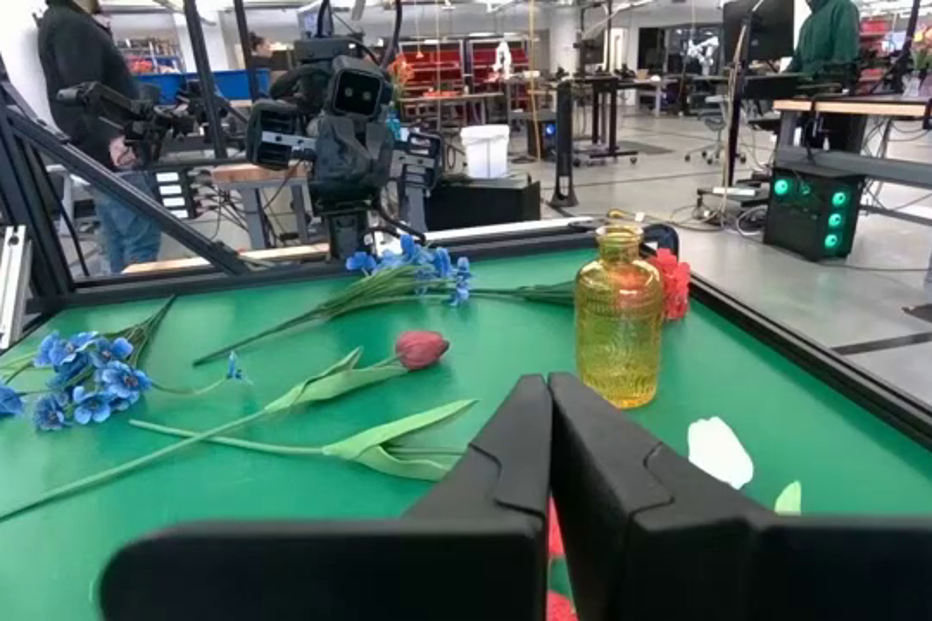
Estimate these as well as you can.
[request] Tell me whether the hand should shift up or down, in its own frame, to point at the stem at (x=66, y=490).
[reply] down
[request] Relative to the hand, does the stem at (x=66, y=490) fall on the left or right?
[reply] left
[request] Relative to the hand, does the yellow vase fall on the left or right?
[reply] right
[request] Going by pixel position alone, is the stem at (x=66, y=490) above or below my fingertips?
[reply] below
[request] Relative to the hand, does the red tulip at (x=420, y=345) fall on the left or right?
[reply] left
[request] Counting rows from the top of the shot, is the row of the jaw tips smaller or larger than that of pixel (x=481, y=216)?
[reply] larger
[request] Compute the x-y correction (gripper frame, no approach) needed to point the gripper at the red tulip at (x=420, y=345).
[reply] left: 6.0 cm and down: 14.1 cm
